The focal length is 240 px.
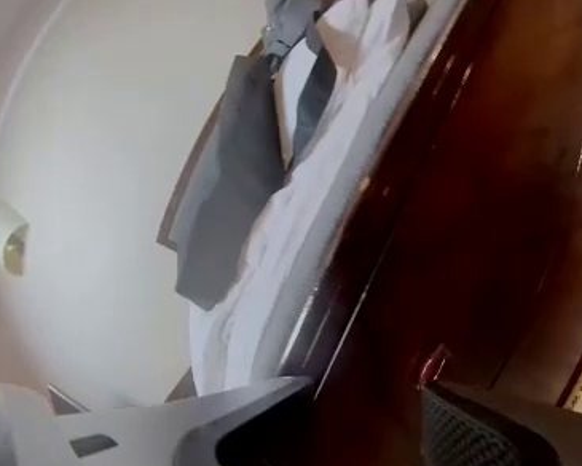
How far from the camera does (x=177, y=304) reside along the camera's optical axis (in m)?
0.808

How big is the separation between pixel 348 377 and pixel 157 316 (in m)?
0.854

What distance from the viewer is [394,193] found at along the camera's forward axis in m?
0.155

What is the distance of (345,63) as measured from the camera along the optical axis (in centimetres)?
29.4

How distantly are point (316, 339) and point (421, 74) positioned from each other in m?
0.219

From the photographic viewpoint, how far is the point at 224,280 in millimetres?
420

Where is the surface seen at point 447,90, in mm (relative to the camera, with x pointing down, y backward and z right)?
(-116, -147, 111)

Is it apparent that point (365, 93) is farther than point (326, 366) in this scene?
Yes

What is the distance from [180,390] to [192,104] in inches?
35.35

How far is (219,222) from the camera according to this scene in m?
0.394

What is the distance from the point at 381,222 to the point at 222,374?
1.184 feet

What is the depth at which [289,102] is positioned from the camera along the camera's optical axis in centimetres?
39.1

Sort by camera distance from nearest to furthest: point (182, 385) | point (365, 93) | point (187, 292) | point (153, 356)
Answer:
point (365, 93) → point (187, 292) → point (182, 385) → point (153, 356)

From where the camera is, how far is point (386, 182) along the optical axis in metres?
0.155

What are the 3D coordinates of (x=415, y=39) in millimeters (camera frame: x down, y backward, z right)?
(-241, -227, 129)

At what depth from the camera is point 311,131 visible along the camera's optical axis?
33.1cm

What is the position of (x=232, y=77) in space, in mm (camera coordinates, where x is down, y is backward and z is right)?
(-284, -430, -122)

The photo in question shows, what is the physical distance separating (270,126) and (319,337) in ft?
1.243

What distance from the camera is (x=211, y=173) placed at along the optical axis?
392 millimetres

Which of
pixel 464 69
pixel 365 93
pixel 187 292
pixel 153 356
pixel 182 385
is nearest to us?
pixel 464 69

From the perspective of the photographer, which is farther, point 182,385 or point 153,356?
point 153,356

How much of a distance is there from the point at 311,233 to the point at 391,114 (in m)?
0.127

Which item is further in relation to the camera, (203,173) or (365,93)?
(203,173)
